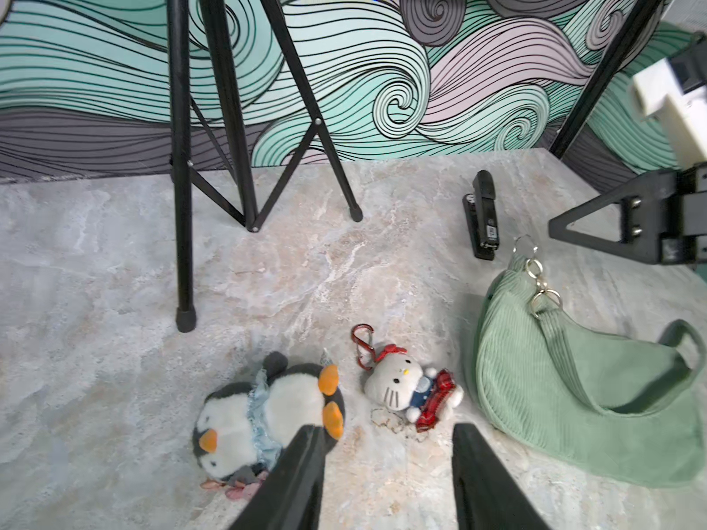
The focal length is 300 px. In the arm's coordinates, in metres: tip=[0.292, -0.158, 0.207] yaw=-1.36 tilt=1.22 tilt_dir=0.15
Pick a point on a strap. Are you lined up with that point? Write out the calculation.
Strap: at (662, 391)
Where the gripper would land, going straight down: (348, 514)
Gap right in the image ≈ 0.338 m
Gap up in the image ≈ 0.103 m
Image right, in the arm's axes = (cos(yaw), sin(yaw)) = (cos(-1.36), sin(-1.36)) = (0.209, -0.978)
Image up, in the arm's axes = (-sin(yaw), cos(yaw)) = (0.978, 0.209)
Move = gap right × image right + gap up × image up = 0.338 × (0.209, -0.978) + 0.103 × (0.978, 0.209) = (0.171, -0.309) m
Goal = tip + move = (0.292, -0.158) + (0.171, -0.309) = (0.463, -0.467) m
Distance to move = √(0.171² + (-0.309)²) = 0.353 m
Lined up (within 0.02 m)? 0.353 ≥ 0.02, so no
